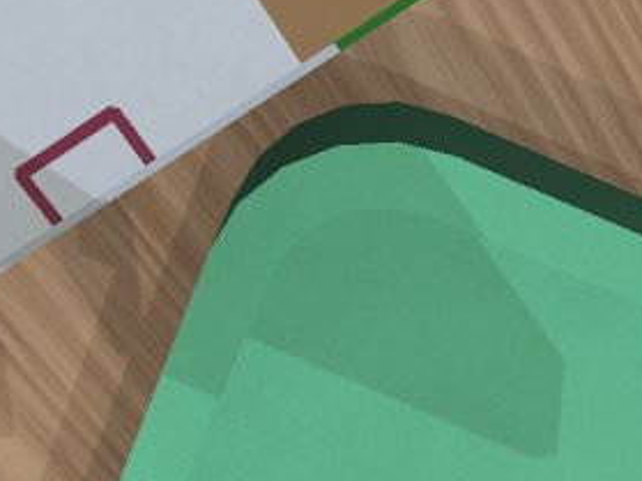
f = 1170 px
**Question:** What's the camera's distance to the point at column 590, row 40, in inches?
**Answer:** It's about 5.3in away.

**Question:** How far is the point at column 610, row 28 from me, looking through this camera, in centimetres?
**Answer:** About 13.4cm.

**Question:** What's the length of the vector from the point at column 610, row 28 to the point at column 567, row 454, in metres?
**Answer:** Approximately 0.054m.

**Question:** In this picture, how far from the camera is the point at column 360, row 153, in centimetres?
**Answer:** I'd estimate 12.1cm.

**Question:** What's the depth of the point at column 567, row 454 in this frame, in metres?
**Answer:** Maybe 0.149m.

